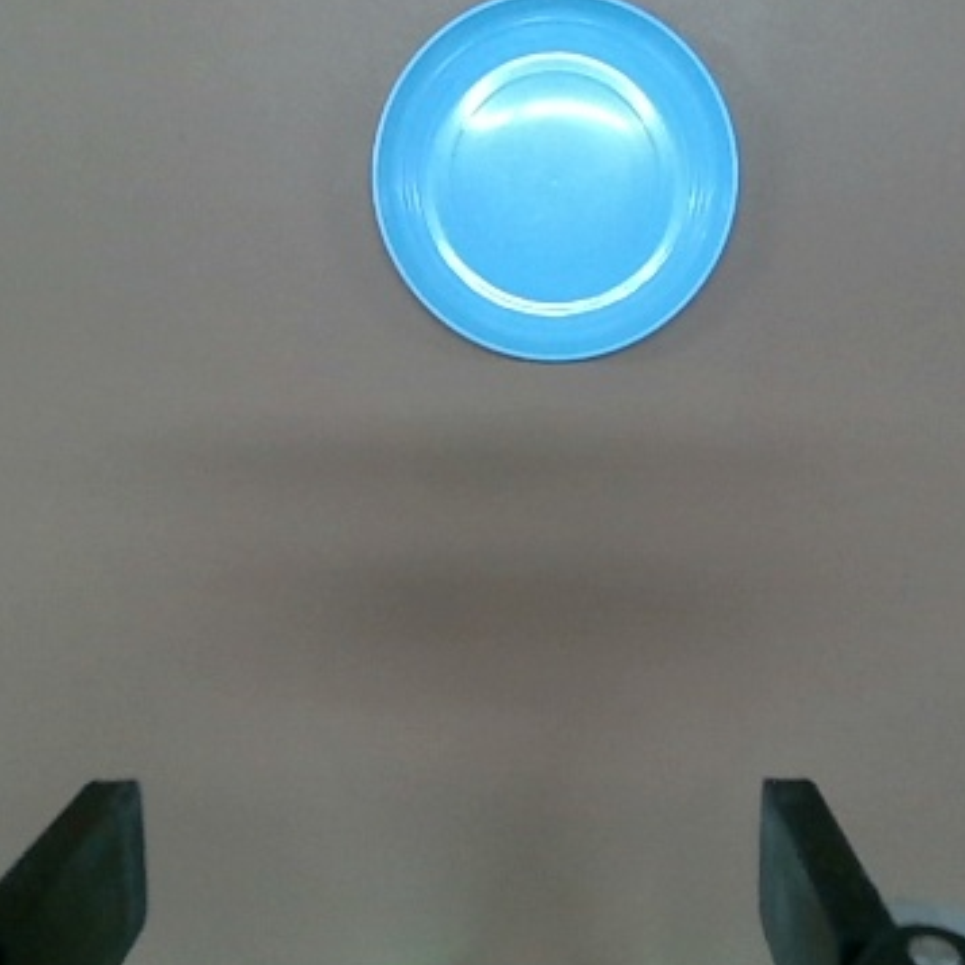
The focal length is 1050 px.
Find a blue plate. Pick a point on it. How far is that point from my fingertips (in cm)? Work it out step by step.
Where the fingertips would meet: pixel (456, 802), depth ≈ 16.4 cm
Blue plate: pixel (552, 177), depth ≈ 58.2 cm
Forward = object depth - fingertip depth = 58.2 - 16.4 = 41.8 cm
Right of the fingertips ≈ 2.7 cm
Down from the fingertips ≈ -19.0 cm
Total distance = √(forward² + right² + down²) = √(41.8² + 2.7² + (-19.0)²) = 46.0 cm
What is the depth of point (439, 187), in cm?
58.1
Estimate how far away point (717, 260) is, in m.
0.598
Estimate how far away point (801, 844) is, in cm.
12.8
